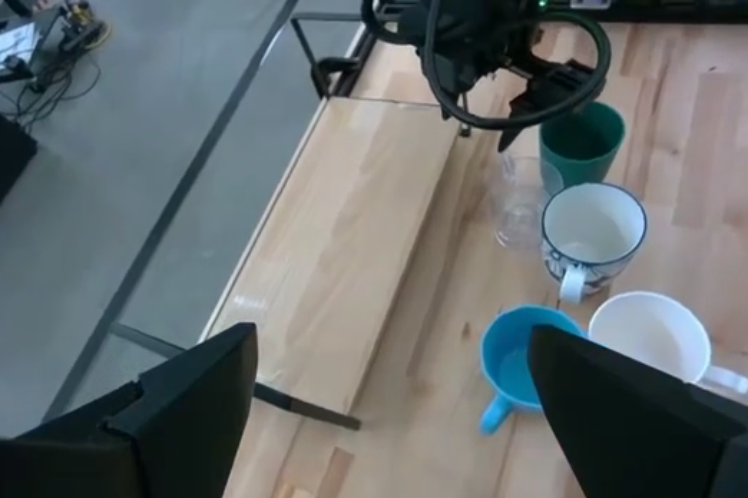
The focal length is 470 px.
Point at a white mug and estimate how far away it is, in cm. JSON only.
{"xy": [595, 219], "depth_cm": 42.4}
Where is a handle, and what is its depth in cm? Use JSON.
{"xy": [499, 408], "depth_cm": 38.6}
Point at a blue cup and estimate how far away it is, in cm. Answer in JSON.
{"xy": [506, 338], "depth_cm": 44.0}
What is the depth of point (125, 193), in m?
2.07
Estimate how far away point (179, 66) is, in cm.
236.1
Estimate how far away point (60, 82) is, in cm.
260.0
